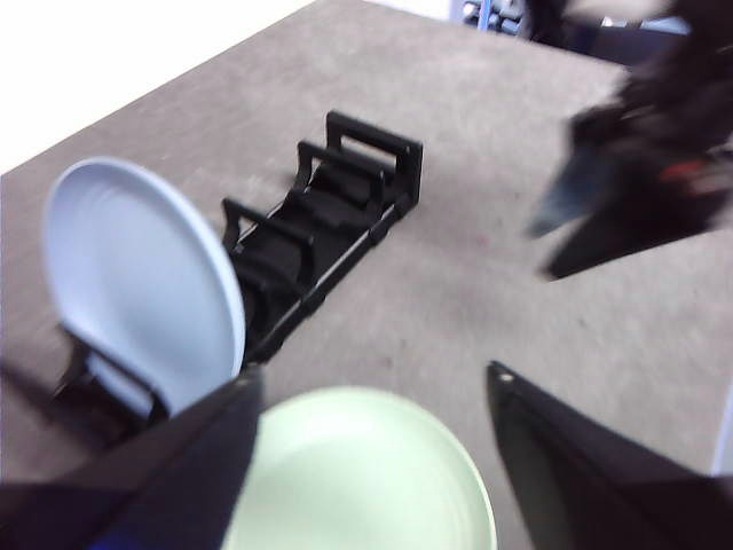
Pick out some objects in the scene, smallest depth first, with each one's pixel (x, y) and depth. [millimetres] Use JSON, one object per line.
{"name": "light green plate", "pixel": [345, 468], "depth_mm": 384}
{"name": "black dish rack", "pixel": [345, 196], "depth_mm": 565}

